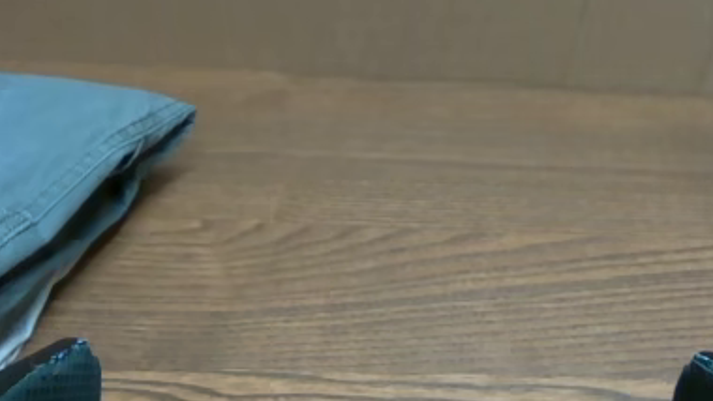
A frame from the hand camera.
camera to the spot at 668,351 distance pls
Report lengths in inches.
12.8
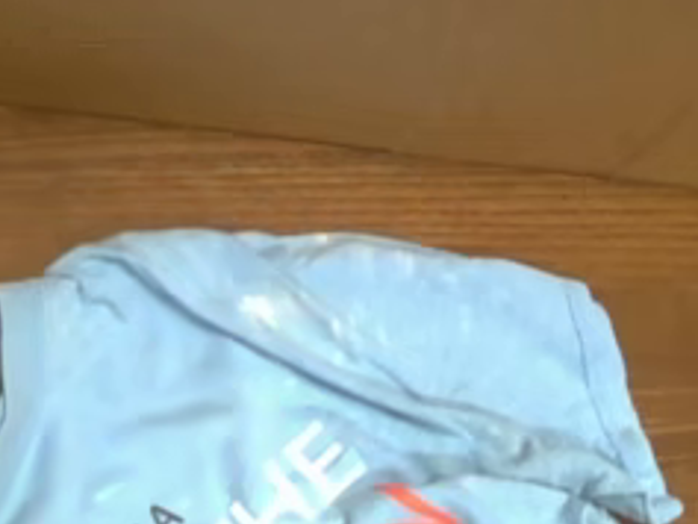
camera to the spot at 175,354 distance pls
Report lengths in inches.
17.2
